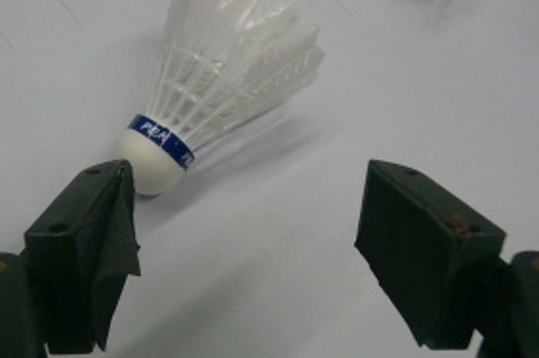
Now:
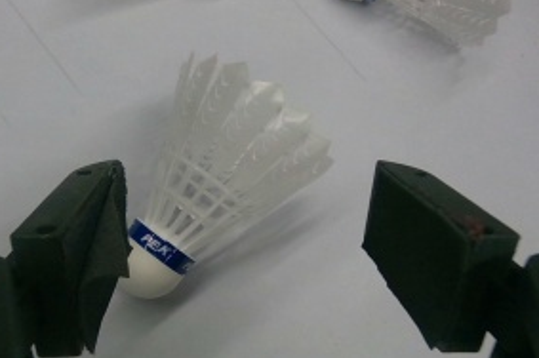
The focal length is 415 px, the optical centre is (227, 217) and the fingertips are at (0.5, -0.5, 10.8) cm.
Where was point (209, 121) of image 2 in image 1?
[202, 7]
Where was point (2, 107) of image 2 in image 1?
[8, 37]
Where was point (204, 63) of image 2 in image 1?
out of view
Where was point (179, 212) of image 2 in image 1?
[177, 97]
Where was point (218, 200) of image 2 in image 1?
[213, 85]
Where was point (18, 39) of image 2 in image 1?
out of view
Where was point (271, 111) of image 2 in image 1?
out of view
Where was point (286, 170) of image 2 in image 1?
[278, 56]
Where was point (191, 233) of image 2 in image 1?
[189, 120]
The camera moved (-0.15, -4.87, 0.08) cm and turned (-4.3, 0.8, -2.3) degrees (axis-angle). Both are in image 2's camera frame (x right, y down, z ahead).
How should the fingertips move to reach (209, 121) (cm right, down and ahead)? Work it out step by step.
Match in image 1: (202, 7)
Lens distortion: small
Corrected for the turn = (202, 7) rotated by (4.3, -0.8, 2.3) degrees = (204, -35)
Shift in y = -35 - 121 = -156 px
Pixels from centre = -35 - 217 = -252 px
Depth = (focal length * move down - pixels from centre * move ahead) / shift = (415 * (-4.87) - (-252) * 0.08) / (-156) = (-2021.05 - (-20.16)) / (-156) = -2000.89 / (-156) = 12.8 cm
Right of the camera = (x - centre x) * depth / focal length = (209 - 227) * 12.8 / 415 = -0.6 cm
Down from the camera = (y - centre y) * depth / focal length = (121 - 217) * 12.8 / 415 = -3.0 cm
Offset = (right, down, depth) - fingertips = (-0.6, -3.0, 12.8) - (0.5, -0.5, 10.8) = (-1.1, -2.5, 2.0) cm
Is that point where the fingertips would close? no
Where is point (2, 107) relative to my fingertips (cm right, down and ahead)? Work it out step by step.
Match in image 1: (8, 37)
Lens distortion: small
Corrected for the turn = (8, 37) rotated by (4.3, -0.8, 2.3) degrees = (1, -12)
Shift in y = -12 - 107 = -119 px
Pixels from centre = -12 - 217 = -229 px
Depth = (focal length * move down - pixels from centre * move ahead) / shift = (415 * (-4.87) - (-229) * 0.08) / (-119) = (-2021.05 - (-18.32)) / (-119) = -2002.73 / (-119) = 16.8 cm
Right of the camera = (x - centre x) * depth / focal length = (2 - 227) * 16.8 / 415 = -9.1 cm
Down from the camera = (y - centre y) * depth / focal length = (107 - 217) * 16.8 / 415 = -4.5 cm
Offset = (right, down, depth) - fingertips = (-9.1, -4.5, 16.8) - (0.5, -0.5, 10.8) = (-9.6, -4.0, 6.0) cm
Is that point where the fingertips would close? no
